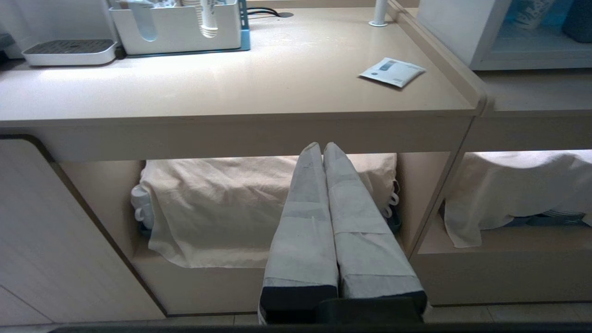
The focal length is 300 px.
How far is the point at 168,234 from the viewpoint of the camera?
34.47 inches

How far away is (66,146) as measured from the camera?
1.839 feet

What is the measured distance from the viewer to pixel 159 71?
657 mm

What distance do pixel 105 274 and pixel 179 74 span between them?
0.630m

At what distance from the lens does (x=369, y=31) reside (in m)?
0.844

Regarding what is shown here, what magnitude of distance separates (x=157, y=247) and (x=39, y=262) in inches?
11.87

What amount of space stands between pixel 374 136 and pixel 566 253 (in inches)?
32.19

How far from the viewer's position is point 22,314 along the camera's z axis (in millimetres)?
1032

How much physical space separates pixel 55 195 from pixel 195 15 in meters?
0.497

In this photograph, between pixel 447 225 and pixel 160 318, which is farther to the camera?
pixel 160 318

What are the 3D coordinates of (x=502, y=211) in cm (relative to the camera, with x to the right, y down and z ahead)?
(60.5, 11.7, 87.4)

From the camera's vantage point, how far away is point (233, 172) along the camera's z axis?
86.7cm

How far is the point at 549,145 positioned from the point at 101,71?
37.42 inches

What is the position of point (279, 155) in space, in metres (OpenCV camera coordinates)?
(-0.031, -0.032, 0.587)

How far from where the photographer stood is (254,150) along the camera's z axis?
58.0 centimetres

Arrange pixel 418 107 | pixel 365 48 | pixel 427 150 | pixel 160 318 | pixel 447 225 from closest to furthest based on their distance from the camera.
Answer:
pixel 418 107 < pixel 427 150 < pixel 365 48 < pixel 447 225 < pixel 160 318

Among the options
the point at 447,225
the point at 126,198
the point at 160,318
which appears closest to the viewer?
the point at 126,198

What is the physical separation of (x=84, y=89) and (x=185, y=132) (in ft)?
0.805

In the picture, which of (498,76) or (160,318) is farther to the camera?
(160,318)

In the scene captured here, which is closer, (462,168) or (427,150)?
(427,150)

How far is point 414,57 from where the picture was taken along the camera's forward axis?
0.704 m

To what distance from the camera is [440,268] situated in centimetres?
93.8

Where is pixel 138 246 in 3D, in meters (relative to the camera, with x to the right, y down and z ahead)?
(-0.465, 0.221, 0.890)
